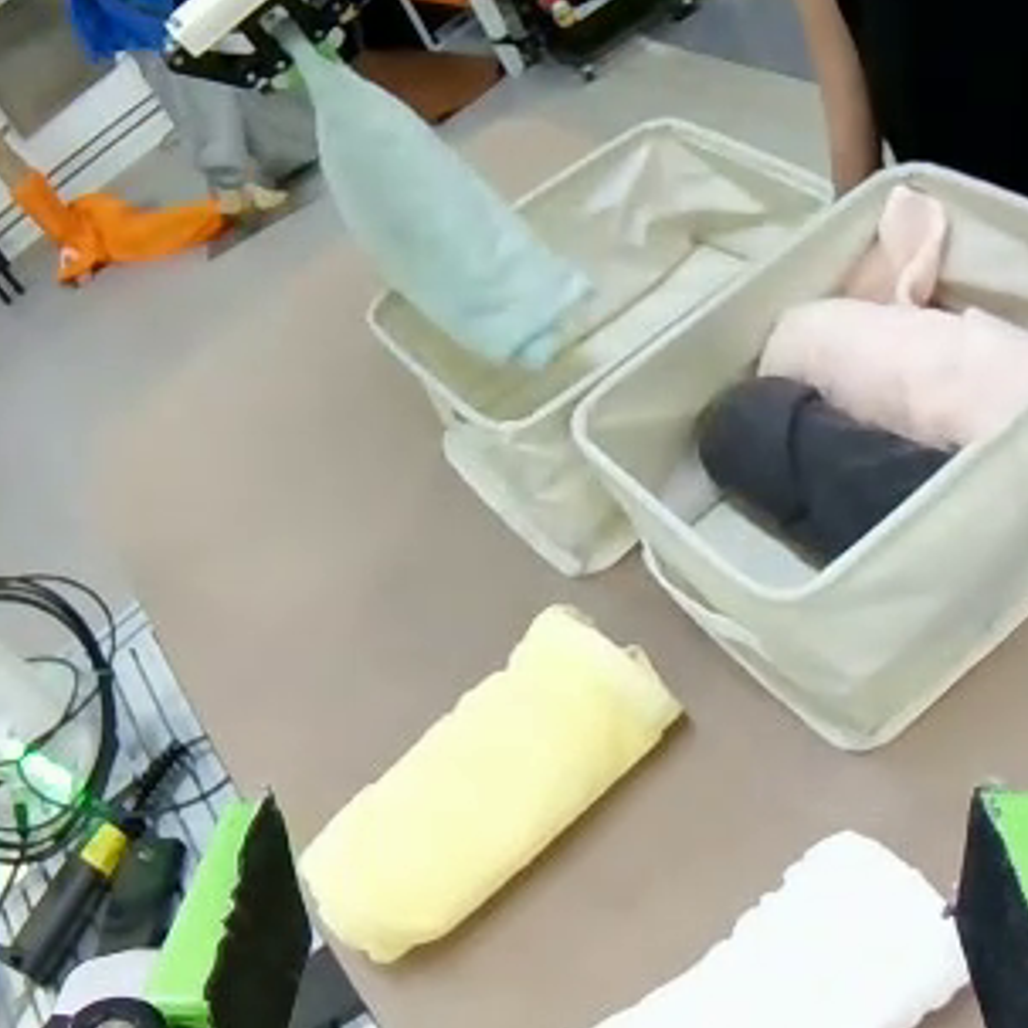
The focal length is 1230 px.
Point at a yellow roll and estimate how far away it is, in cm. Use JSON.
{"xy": [490, 775], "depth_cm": 62.9}
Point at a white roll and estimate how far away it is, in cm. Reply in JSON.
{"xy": [741, 1022], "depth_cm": 49.2}
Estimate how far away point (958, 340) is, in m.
0.60
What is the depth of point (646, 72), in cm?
313.4
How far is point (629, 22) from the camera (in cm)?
329.6
